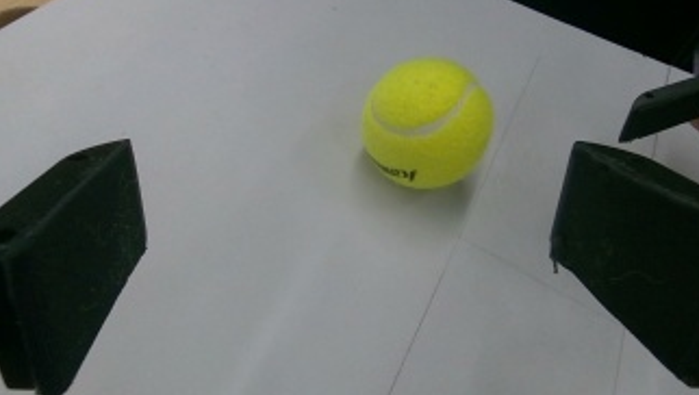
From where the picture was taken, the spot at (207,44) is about 30.3 centimeters away.
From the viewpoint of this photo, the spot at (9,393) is 16.6 centimeters away.
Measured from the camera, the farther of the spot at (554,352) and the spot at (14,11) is the spot at (14,11).
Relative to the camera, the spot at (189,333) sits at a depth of 19.4 centimeters.
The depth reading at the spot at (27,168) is 22.1 centimeters.
